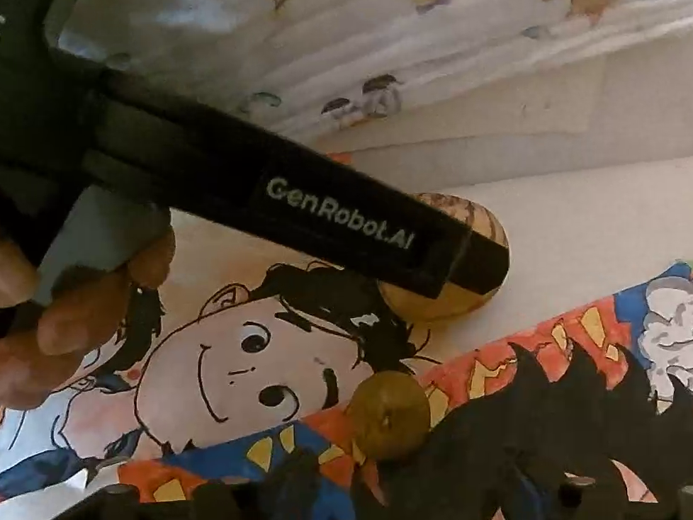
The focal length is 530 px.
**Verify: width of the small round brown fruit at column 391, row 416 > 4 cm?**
No.

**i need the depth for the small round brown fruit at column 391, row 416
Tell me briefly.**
16 cm.

